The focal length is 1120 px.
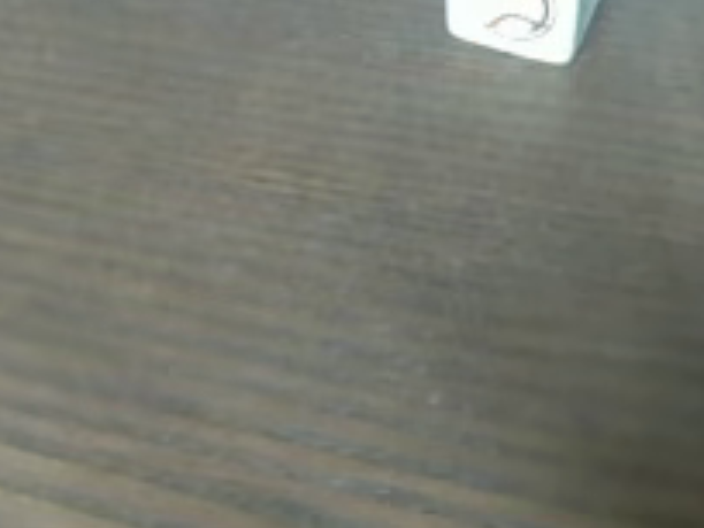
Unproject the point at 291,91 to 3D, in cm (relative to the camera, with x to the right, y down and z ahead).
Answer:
(-1.2, -3.7, 25.0)

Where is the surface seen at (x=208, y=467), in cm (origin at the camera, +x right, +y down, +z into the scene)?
(-2.5, 3.6, 20.1)

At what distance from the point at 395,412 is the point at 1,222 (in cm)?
9.0

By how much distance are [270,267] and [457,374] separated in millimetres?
44

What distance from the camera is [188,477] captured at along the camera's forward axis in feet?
0.658

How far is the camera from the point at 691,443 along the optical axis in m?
0.194

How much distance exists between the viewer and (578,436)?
0.197m

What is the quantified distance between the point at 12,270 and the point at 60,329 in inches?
0.70

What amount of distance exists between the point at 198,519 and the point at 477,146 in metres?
0.096

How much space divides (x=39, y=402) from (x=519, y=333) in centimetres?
8.9

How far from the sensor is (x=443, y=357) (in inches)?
8.23

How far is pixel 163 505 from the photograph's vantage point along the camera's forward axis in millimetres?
198

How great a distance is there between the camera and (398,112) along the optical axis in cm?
24.3

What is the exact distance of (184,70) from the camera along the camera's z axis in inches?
10.05

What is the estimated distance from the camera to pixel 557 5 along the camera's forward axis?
0.233 metres

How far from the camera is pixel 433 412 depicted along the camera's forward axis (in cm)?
20.3

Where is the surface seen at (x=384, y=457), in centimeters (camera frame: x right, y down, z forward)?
(0.6, 3.4, 19.9)
